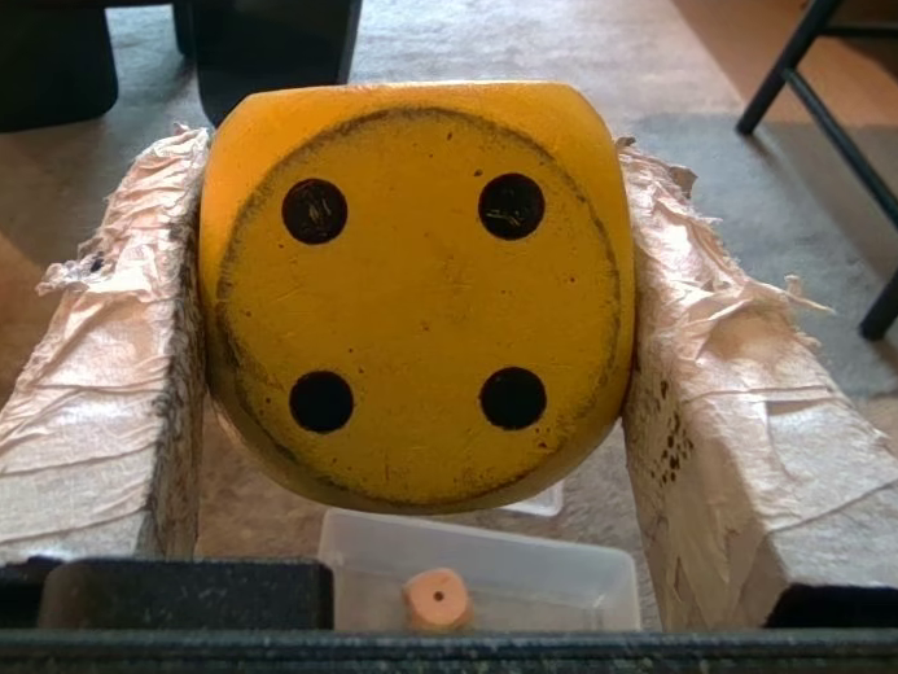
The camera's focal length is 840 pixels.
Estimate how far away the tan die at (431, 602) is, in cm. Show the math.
Physical size ≈ 5.5 cm
Endpoints: (407, 609), (470, 593)
Size in pixels = √((470 - 407)² + (609 - 593)²) = 65 px
Distance = focal length · physical size / size in pixels = 840 · 5.5 / 65 = 71.1 cm
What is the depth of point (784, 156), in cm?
125.5
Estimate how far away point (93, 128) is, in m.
1.278
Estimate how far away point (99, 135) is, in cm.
126.7
